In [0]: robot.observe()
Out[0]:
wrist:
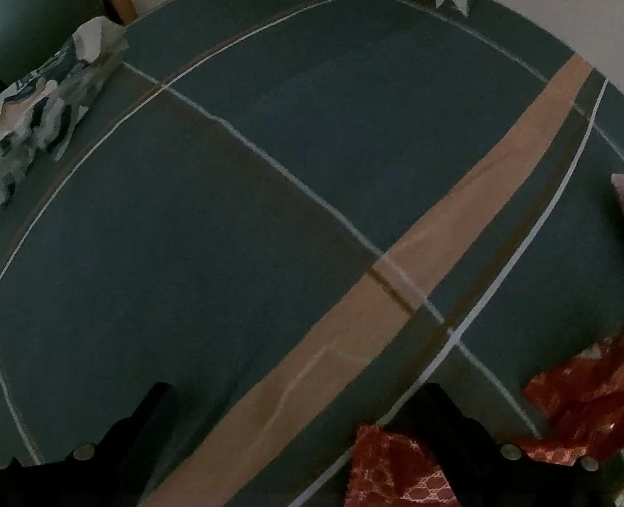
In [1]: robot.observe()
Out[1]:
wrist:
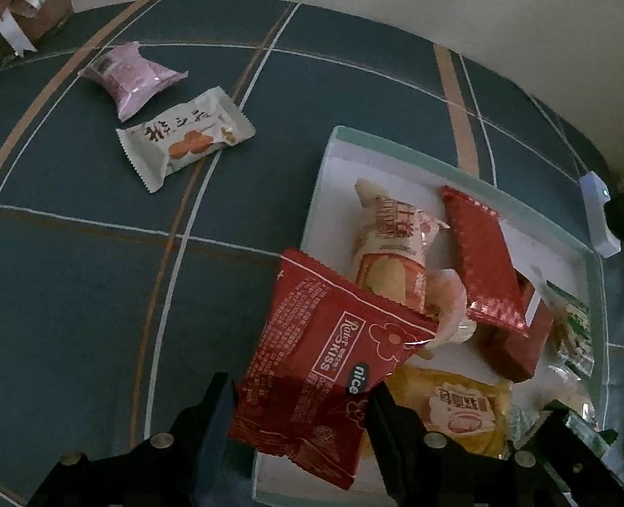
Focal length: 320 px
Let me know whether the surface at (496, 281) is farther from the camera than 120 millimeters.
Yes.

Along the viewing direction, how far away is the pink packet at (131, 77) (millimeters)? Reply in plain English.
196 millimeters.

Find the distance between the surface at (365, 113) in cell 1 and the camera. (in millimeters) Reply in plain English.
255 millimeters.

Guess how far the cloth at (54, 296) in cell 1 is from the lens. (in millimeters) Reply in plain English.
I'd estimate 154 millimeters.

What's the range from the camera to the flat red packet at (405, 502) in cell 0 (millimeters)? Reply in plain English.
It's roughly 85 millimeters from the lens.

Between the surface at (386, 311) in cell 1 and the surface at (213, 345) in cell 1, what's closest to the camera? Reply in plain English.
The surface at (386, 311) in cell 1, by the look of it.

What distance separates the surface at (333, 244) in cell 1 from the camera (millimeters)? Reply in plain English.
Maybe 198 millimeters.

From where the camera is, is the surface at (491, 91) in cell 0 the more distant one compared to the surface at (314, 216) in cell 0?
Yes.

